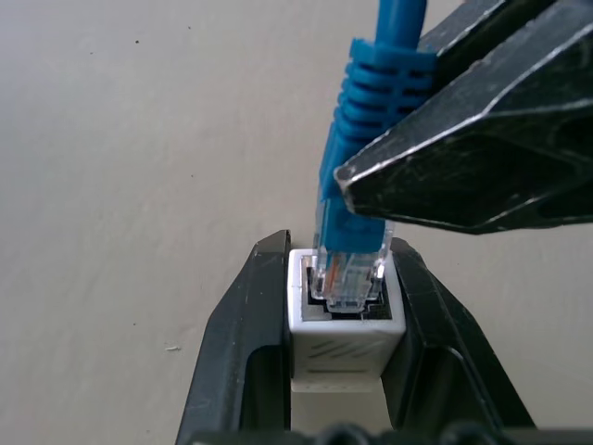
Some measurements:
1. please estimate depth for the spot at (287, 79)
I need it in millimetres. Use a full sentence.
The z-distance from the camera to the spot at (287, 79) is 136 millimetres.
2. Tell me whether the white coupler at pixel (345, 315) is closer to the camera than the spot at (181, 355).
yes
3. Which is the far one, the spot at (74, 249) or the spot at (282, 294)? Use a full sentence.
Comparing how far the spot at (74, 249) and the spot at (282, 294) are from the camera, the farther is the spot at (74, 249).
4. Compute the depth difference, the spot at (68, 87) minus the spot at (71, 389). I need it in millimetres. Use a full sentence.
Compared with the spot at (71, 389), the spot at (68, 87) is farther from the lens by 34 millimetres.
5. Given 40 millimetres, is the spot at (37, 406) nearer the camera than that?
no
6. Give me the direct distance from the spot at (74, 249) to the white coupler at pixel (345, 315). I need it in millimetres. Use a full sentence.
The distance separating the spot at (74, 249) and the white coupler at pixel (345, 315) is roughly 74 millimetres.
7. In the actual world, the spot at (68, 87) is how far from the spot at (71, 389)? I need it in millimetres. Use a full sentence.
In the real scene, the spot at (68, 87) and the spot at (71, 389) are separated by 91 millimetres, point to point.
